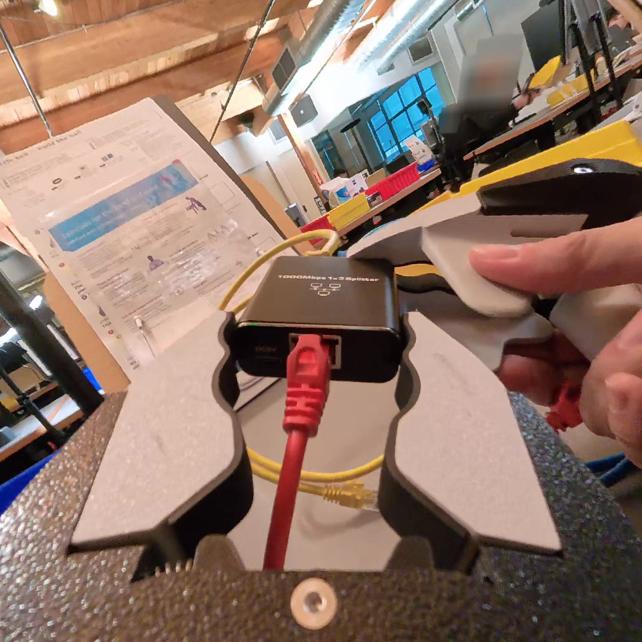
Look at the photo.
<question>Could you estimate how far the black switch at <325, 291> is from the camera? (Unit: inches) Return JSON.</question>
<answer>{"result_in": 5.3}</answer>
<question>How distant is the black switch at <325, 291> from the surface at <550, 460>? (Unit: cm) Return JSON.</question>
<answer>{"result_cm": 8.5}</answer>
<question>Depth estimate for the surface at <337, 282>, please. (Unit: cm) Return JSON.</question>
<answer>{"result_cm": 14.0}</answer>
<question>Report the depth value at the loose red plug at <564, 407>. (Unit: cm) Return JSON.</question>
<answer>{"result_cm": 15.3}</answer>
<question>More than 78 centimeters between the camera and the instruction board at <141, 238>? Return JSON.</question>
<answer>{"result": false}</answer>
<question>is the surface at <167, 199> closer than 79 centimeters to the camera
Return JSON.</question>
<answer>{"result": true}</answer>
